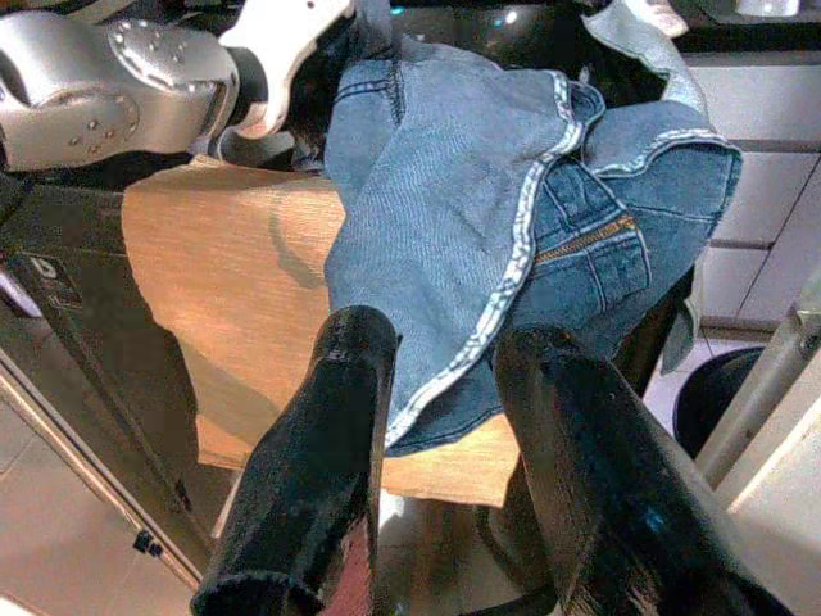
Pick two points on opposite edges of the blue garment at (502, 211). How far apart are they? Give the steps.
Actual size ≈ 25.4 cm
Endpoints: (327, 279), (713, 131)
Apparent size = √((713 - 327)² + (279 - 131)²) = 413 px
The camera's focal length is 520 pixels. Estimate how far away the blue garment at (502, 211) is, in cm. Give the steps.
Depth = focal length × actual size / apparent size = 520 × 25.4 / 413 = 32.0 cm
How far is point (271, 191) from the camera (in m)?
0.35
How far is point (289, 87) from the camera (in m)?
0.33
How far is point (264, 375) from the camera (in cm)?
44.4
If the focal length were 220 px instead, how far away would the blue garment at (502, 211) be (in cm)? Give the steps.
Depth = focal length × actual size / apparent size = 220 × 25.4 / 413 = 13.5 cm
